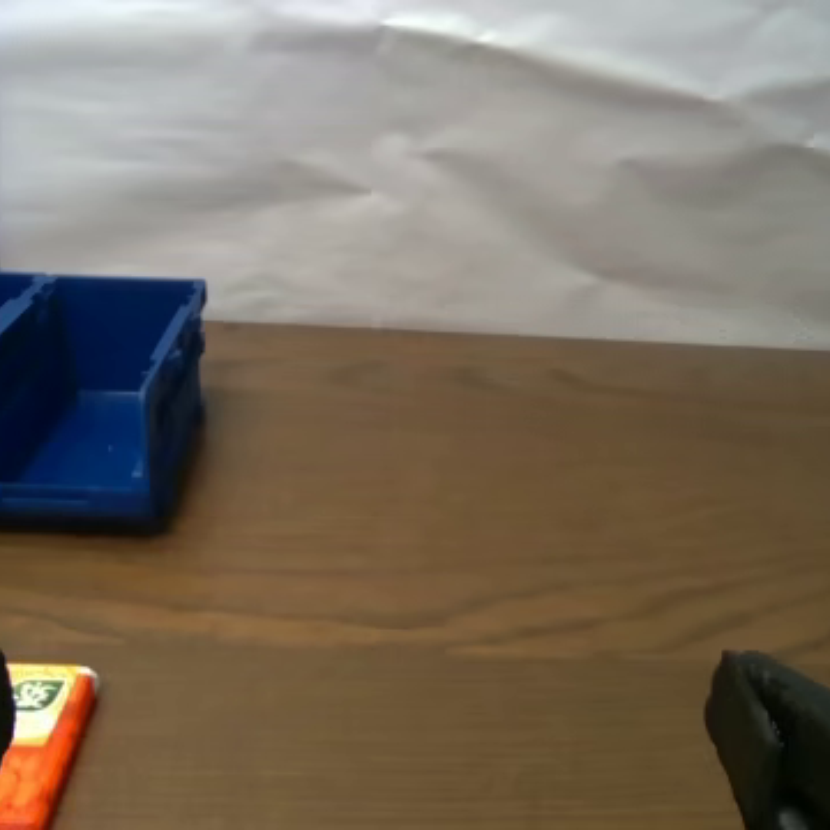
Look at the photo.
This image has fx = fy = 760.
For the fingertips to meet the orange box at (51, 690), what sideways, vertical and forward/back shift is required? [centimeters]

Left: 11.8 centimeters / down: 14.2 centimeters / forward: 12.0 centimeters

